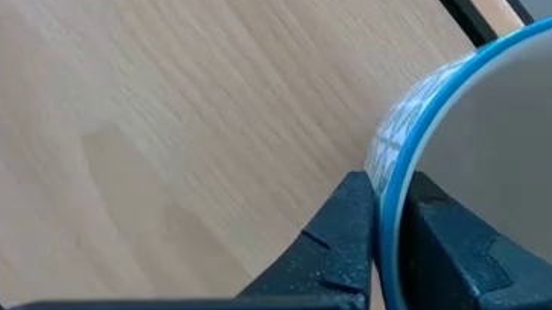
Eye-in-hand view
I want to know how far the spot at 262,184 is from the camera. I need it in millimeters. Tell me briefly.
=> The z-distance from the camera to the spot at 262,184 is 192mm.
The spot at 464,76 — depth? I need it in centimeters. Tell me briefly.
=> The spot at 464,76 appears at a camera distance of 9.0cm.
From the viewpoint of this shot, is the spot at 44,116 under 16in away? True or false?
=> True
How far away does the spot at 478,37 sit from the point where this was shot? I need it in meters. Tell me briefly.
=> In this image, the depth of the spot at 478,37 is roughly 0.188m.
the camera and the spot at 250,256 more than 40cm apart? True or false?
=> False
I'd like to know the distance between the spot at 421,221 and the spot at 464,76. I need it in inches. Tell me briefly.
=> The distance from the spot at 421,221 to the spot at 464,76 is 1.2in.
